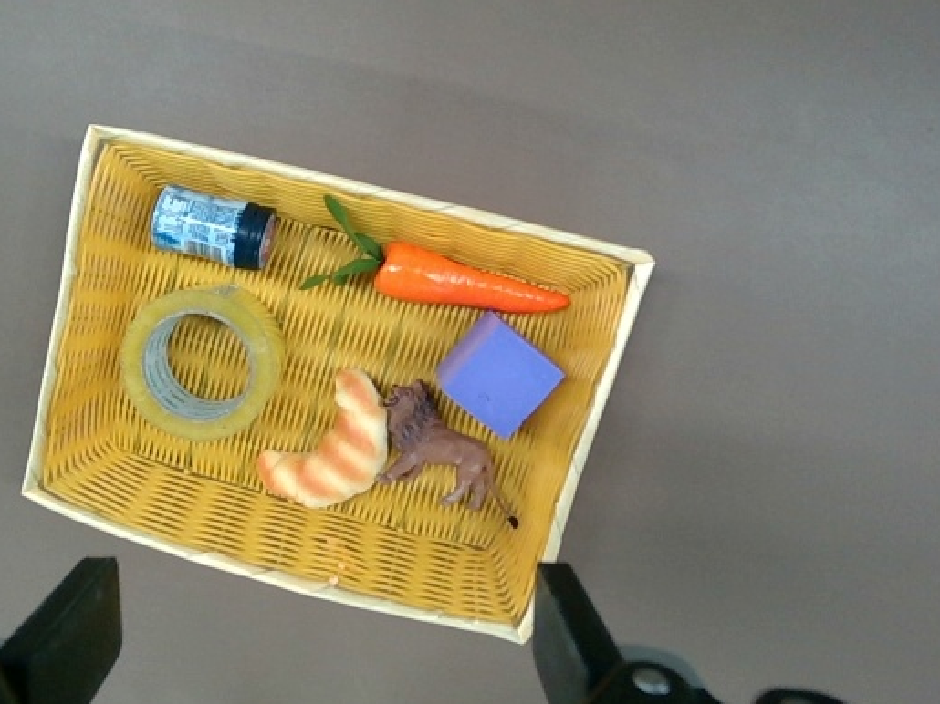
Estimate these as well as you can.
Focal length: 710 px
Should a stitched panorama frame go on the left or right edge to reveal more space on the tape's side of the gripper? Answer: Left
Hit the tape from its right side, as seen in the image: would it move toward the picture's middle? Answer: No
